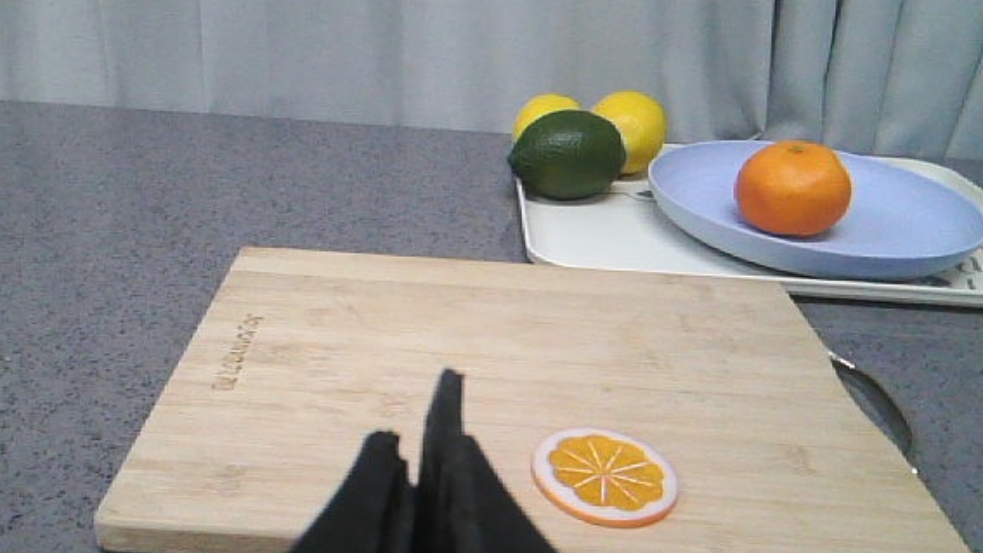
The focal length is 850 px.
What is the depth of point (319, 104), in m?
0.810
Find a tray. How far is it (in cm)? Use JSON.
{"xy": [602, 236], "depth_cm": 60.4}
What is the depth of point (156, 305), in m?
0.487
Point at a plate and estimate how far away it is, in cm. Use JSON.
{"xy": [914, 227], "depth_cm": 62.2}
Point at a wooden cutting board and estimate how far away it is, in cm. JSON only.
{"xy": [394, 357], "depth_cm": 42.2}
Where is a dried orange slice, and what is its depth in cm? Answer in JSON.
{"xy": [605, 475], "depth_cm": 34.5}
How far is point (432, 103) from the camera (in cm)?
80.8
